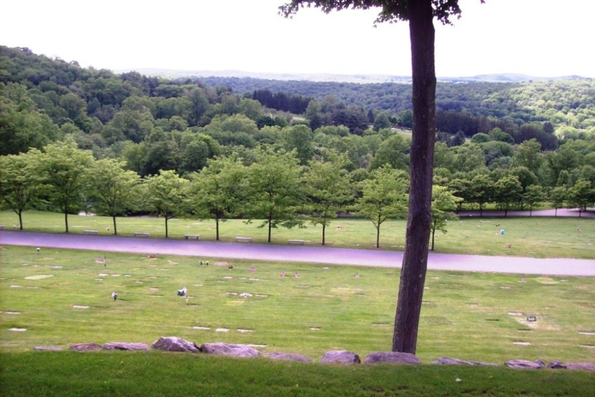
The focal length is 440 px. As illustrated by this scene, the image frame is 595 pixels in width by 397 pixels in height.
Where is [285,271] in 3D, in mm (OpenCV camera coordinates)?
(-641, 3816, 23391)

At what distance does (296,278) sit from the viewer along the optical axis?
21.7 metres

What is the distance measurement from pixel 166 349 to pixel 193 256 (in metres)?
19.0

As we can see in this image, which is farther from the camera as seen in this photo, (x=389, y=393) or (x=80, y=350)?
(x=80, y=350)

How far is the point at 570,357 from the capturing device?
11.9 m

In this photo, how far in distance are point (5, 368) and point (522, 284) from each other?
2221 centimetres

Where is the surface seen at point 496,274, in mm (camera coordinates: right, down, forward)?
(10974, 4167, 24531)

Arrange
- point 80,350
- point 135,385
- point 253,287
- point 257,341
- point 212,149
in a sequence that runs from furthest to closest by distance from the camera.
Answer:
point 212,149 > point 253,287 > point 257,341 > point 80,350 > point 135,385

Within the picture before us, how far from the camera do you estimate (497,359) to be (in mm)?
11422

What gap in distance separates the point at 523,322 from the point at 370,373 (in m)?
11.4

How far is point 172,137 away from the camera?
7438 cm

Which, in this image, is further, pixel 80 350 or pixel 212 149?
pixel 212 149

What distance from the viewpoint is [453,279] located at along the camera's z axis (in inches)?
904

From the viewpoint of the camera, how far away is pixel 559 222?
168 ft

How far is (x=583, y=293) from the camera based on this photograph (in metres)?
20.5

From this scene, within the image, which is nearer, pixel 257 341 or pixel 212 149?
pixel 257 341

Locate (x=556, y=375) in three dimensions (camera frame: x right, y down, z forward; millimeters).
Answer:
(4163, 2846, 7164)

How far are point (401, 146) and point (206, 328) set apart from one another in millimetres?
61281

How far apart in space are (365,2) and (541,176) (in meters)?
74.0

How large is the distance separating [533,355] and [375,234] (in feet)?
87.6

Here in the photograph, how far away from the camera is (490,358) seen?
449 inches

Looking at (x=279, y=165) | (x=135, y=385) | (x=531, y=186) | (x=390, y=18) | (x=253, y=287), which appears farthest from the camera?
(x=531, y=186)

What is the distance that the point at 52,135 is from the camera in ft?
201
